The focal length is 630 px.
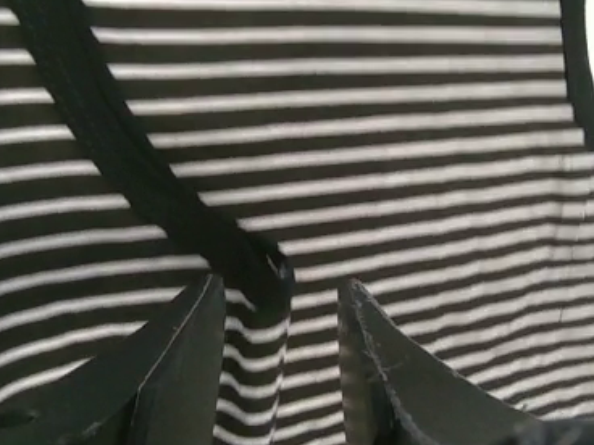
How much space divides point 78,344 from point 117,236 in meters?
0.034

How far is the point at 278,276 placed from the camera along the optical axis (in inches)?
7.92

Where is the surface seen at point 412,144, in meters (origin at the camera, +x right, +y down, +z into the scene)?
(0.039, -0.026, 0.210)

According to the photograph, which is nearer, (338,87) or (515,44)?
(338,87)

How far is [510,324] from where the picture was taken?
25.2 cm

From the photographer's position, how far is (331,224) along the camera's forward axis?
20.6cm

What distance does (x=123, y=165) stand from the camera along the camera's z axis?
6.88 inches

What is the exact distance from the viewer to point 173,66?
17.3 centimetres

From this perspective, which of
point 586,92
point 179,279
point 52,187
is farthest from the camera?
point 586,92

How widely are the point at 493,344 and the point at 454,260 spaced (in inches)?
1.77

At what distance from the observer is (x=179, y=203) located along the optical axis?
0.604ft

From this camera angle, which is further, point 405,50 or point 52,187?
point 405,50

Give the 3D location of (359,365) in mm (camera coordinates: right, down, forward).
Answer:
(9, 22, 97)

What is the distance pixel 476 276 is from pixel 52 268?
0.490 ft

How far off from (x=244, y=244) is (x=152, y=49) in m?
0.064

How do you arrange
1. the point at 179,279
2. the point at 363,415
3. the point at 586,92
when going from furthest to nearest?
the point at 586,92, the point at 179,279, the point at 363,415

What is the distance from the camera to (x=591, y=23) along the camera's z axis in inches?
9.01

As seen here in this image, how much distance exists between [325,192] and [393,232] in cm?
3.1

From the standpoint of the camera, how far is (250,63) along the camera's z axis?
18.1 cm

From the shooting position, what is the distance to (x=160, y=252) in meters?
0.186

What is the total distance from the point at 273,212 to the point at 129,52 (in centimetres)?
6.4

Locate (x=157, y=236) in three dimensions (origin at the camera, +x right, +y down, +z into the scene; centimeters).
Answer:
(-4.0, 0.4, 18.4)

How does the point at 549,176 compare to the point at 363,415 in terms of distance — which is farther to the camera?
the point at 549,176
